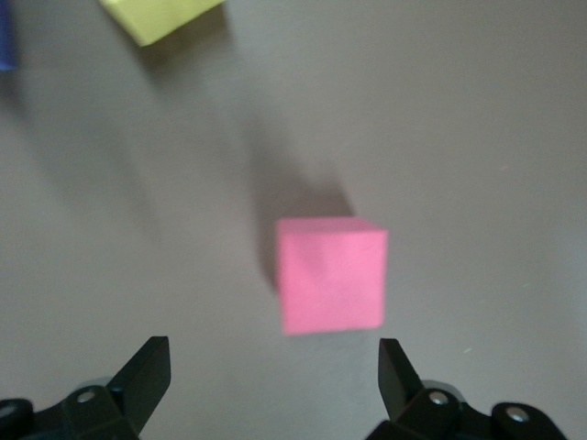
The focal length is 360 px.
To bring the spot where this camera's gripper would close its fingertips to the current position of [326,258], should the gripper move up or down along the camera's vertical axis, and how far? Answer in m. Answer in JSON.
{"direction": "up", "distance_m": 0.044}

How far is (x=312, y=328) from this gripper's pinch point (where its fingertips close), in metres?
0.041

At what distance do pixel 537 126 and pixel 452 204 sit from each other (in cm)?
8.8

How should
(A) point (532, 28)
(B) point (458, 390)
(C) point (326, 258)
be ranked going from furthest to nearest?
1. (B) point (458, 390)
2. (A) point (532, 28)
3. (C) point (326, 258)

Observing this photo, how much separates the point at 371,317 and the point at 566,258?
0.660ft

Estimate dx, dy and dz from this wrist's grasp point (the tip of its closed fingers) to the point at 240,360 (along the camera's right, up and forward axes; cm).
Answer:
(-3.2, -4.1, 10.2)

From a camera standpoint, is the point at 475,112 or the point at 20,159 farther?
the point at 475,112

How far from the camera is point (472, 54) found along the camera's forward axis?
25.4 centimetres

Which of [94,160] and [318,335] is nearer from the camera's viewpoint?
[94,160]

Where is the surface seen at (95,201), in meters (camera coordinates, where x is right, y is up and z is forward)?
(-0.134, 0.015, 0.236)

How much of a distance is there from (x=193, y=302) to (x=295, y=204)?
102 mm

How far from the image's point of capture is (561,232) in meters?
0.286

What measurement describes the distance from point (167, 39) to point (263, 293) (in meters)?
0.183

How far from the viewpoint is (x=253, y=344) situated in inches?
10.48

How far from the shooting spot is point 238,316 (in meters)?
0.261

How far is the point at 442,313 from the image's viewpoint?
0.284 meters

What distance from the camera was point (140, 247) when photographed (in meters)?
0.244

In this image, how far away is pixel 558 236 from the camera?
286 mm

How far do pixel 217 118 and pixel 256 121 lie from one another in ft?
0.085

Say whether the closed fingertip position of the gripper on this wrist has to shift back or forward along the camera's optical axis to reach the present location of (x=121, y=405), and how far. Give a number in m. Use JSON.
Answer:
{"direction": "back", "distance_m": 0.054}

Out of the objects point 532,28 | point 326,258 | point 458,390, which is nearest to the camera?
point 326,258

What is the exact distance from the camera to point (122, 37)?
0.223 metres

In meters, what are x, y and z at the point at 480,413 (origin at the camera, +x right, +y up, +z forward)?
(0.055, -0.057, 0.105)

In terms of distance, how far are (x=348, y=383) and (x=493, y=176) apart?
0.649 feet

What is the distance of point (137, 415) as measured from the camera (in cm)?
12.0

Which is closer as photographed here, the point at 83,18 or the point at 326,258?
the point at 326,258

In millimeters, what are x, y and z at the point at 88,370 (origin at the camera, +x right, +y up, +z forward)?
(-149, -106, 253)
